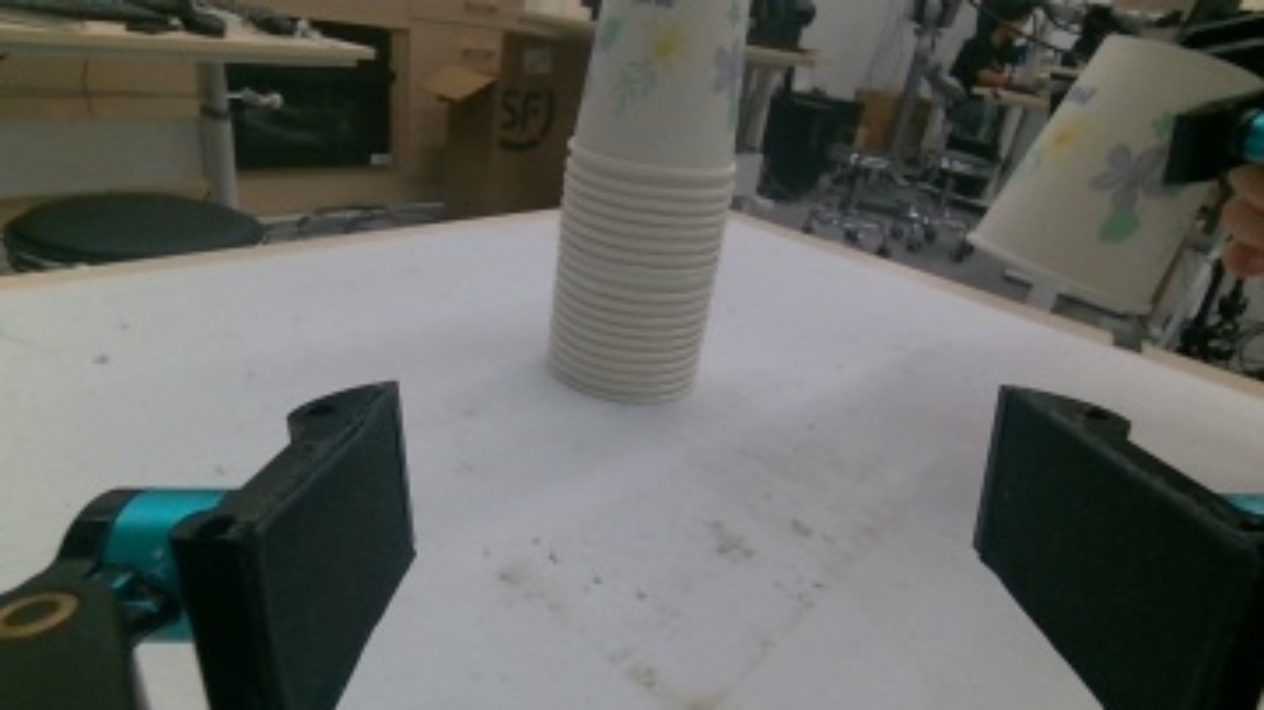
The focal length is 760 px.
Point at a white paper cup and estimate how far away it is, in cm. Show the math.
Position in the image: (1087, 222)
Endpoints: (1044, 127), (1198, 203)
Apparent size = √((1198 − 1044)² + (203 − 127)²) = 172 px
Actual size ≈ 5.7 cm
Distance = focal length × actual size / apparent size = 760 × 5.7 / 172 = 25.2 cm
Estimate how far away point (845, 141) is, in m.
3.746
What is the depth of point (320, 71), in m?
2.463
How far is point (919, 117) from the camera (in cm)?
389.2
